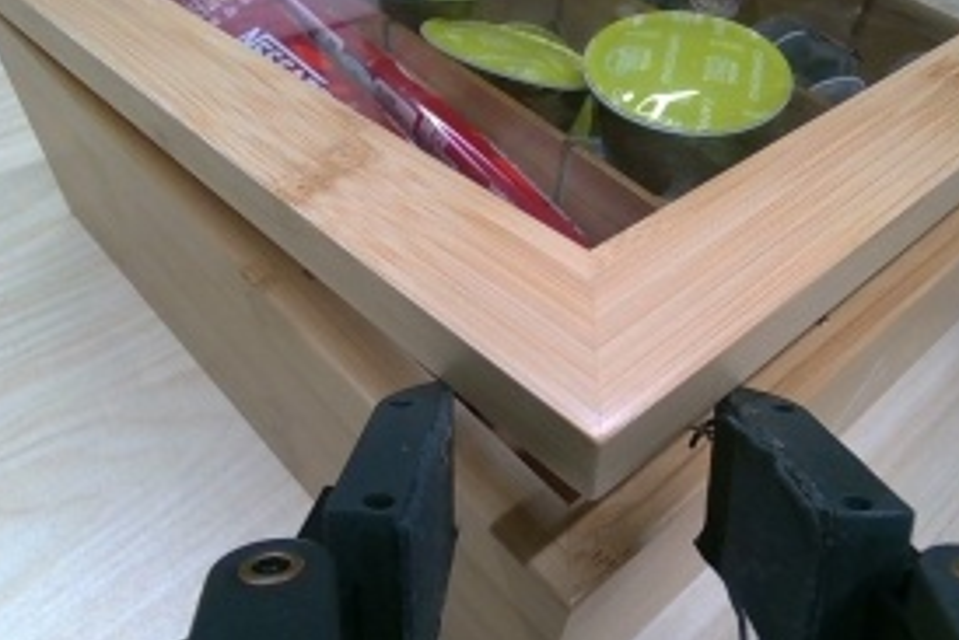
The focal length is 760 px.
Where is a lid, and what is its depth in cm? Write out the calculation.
Position in the image: (684, 68)
Edges: (585, 53), (788, 93)
Size in the image = sqrt((788 - 585)^2 + (93 - 53)^2) = 207 px
Real size: about 5.2 cm
Depth = focal length * real size / size in the image = 760 * 5.2 / 207 = 19.1 cm
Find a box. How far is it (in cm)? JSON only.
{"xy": [344, 278], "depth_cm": 10.7}
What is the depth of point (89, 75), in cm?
15.7
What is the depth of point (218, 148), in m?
0.117
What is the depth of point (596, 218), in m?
0.174
